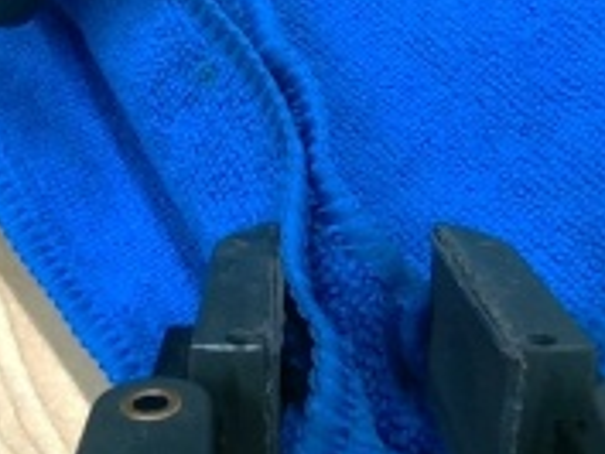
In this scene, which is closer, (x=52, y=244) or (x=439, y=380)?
(x=439, y=380)

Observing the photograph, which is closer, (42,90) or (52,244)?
(52,244)

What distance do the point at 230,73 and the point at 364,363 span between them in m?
0.053

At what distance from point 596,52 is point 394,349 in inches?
3.16

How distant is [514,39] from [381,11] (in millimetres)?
28

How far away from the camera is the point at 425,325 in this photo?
97 mm

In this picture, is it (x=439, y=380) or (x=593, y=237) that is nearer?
(x=439, y=380)

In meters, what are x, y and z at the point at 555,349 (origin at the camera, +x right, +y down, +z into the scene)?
(0.024, 0.012, 0.070)

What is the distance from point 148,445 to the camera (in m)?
0.061

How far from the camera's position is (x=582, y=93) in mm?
139

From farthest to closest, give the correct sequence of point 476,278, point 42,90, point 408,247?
1. point 42,90
2. point 408,247
3. point 476,278

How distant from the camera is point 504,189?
0.440 feet

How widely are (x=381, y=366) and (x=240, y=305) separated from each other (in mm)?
25

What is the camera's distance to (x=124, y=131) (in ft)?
0.431

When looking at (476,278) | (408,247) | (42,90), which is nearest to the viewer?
(476,278)

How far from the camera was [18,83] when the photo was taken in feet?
0.476

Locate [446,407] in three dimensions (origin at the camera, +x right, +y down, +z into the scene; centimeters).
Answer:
(1.7, 2.1, 8.7)

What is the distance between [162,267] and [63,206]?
0.080ft

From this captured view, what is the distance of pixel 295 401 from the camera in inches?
3.42

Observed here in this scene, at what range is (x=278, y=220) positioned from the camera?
4.11 inches

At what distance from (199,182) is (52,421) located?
0.052m

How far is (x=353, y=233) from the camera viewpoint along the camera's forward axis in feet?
0.328

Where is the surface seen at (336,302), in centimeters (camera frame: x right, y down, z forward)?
(0.4, 1.0, 9.7)
